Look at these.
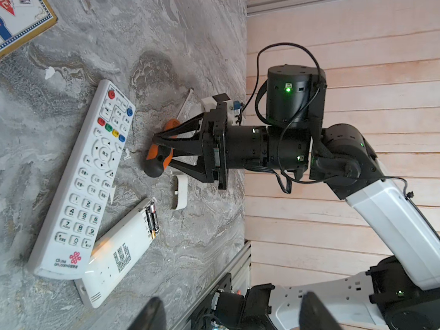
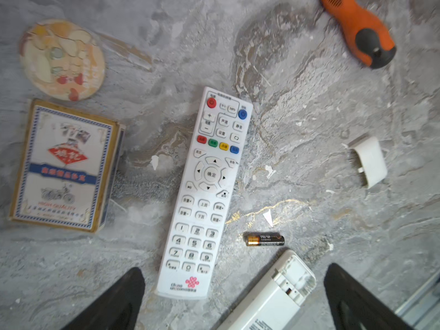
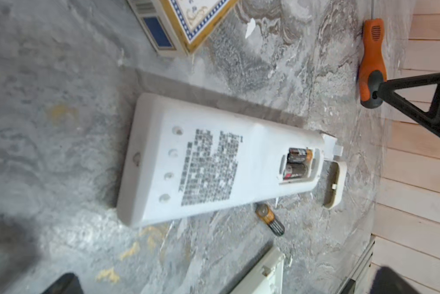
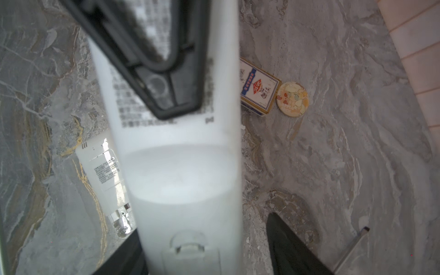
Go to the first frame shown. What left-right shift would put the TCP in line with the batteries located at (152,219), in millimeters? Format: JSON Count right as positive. {"right_mm": -105}
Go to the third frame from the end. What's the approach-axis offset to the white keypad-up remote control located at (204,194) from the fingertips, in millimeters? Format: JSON {"value_mm": 83}
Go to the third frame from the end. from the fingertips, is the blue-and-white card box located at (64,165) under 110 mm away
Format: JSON {"value": false}
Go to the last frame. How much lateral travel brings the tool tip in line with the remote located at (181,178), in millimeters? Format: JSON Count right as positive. {"right_mm": -9}
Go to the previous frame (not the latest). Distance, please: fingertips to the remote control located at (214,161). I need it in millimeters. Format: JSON {"value_mm": 56}
